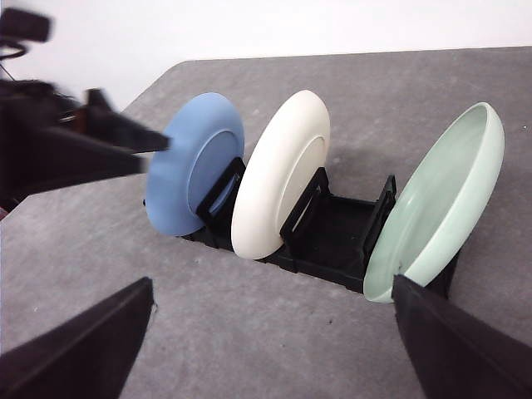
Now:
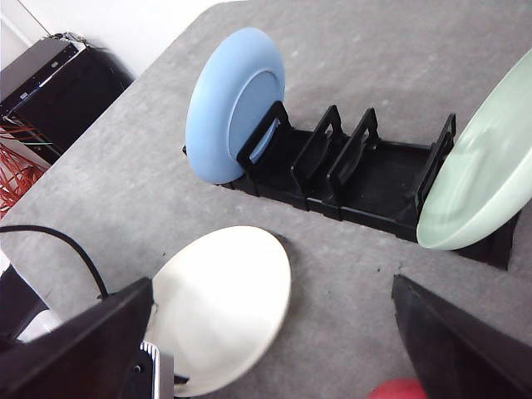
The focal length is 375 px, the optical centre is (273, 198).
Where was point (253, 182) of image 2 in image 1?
[212, 234]
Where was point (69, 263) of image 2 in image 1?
[18, 318]
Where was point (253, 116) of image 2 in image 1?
[212, 172]
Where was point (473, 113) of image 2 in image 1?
[411, 173]
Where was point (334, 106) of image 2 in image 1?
hidden
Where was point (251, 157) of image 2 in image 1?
[210, 210]
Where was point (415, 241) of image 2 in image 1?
[362, 293]
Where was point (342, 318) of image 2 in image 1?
[295, 372]
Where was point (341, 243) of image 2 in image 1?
[296, 295]
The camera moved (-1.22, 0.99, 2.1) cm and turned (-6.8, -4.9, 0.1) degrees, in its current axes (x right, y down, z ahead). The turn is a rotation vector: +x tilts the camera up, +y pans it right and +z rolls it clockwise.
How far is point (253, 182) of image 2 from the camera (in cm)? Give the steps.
Match in image 1: (212, 234)
Lens distortion: small
Corrected for the turn = (212, 234) rotated by (6.8, 4.9, -0.1) degrees = (245, 189)
Shift in x = 245 − 253 = -8 px, too small to triangulate
Depth ≈ 50.3 cm
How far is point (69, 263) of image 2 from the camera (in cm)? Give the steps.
Match in image 1: (18, 318)
Lens distortion: small
Corrected for the turn = (18, 318) rotated by (6.8, 4.9, -0.1) degrees = (69, 266)
Shift in y = 266 − 263 = 3 px, too small to triangulate
Depth ≈ 61.1 cm
